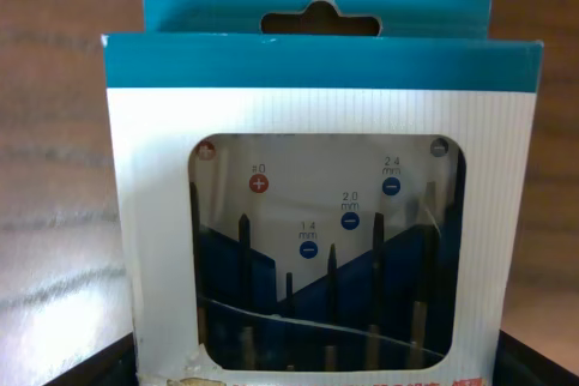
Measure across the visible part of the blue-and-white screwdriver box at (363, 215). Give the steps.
True span ≈ 6.8 cm
Opposite edges: (121, 215), (517, 215)
Span in pixels = 517 − 121 = 396 px
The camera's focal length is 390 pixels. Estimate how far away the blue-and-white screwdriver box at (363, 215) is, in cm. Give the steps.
Depth = focal length × true span / span in pixels = 390 × 6.8 / 396 = 6.7 cm
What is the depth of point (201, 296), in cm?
7.0
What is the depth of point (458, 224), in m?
0.069
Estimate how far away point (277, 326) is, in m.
0.073
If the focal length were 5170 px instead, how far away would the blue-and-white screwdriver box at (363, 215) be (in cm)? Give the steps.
Depth = focal length × true span / span in pixels = 5170 × 6.8 / 396 = 88.8 cm
